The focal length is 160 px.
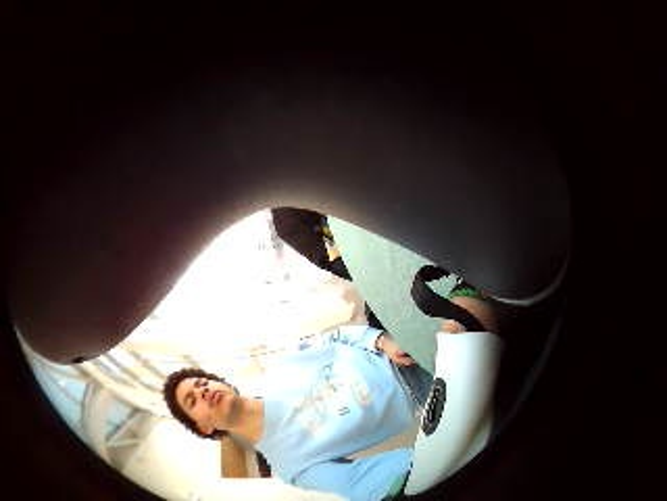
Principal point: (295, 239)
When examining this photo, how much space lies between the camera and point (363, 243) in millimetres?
355

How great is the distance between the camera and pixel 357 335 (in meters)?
0.486

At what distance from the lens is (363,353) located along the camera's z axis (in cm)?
41.4

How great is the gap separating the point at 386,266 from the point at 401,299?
0.071 meters

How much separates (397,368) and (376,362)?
0.065m

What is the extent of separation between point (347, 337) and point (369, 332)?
0.357 ft

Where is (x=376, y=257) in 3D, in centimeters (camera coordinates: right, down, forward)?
(17.0, 3.9, 32.0)

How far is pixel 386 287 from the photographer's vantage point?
0.972 ft

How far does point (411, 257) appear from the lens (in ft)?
0.766

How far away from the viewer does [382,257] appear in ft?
0.991

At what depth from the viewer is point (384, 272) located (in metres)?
0.300

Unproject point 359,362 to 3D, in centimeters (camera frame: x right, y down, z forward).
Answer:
(19.3, 37.4, 39.5)

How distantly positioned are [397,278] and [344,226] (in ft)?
0.645

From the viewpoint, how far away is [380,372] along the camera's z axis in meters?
0.334

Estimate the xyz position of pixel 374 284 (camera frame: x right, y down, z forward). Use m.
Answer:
(0.175, 0.102, 0.332)

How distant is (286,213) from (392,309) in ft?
2.169

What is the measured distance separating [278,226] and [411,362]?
0.764m

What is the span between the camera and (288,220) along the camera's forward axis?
0.828m
